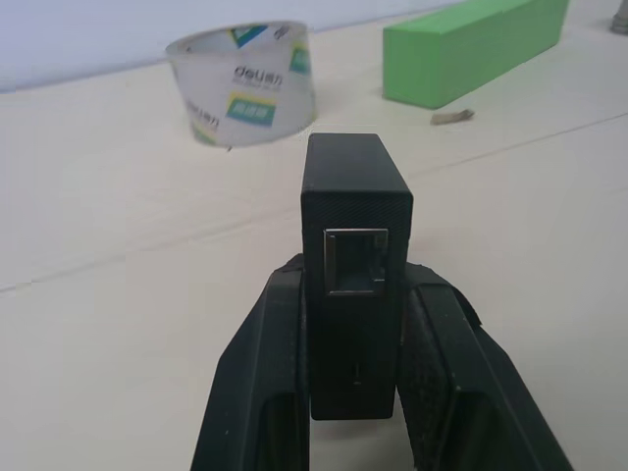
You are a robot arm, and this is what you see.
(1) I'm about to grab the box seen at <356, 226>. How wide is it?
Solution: 1.9 cm
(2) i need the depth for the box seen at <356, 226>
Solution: 7.2 cm
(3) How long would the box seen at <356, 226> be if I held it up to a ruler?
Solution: 7.0 cm
